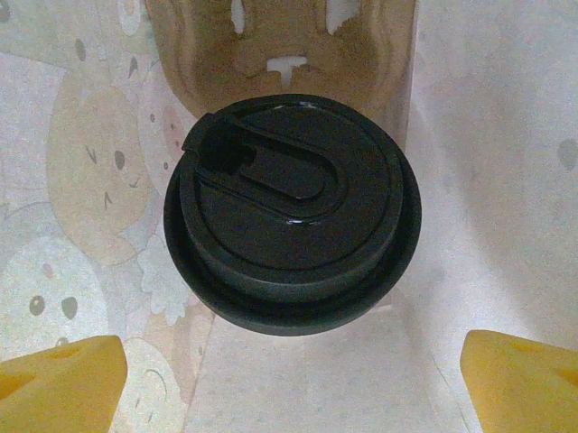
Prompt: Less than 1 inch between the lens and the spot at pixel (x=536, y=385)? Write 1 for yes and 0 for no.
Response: 0

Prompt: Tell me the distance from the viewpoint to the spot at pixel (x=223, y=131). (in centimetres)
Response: approx. 12.2 centimetres

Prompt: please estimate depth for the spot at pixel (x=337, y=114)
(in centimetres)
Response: approx. 12.9 centimetres

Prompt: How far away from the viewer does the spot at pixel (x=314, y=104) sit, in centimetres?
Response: approx. 13.1 centimetres

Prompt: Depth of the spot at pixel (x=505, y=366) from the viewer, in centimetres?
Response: approx. 7.7 centimetres

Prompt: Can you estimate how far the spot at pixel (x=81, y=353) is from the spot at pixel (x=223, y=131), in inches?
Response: approx. 3.1 inches

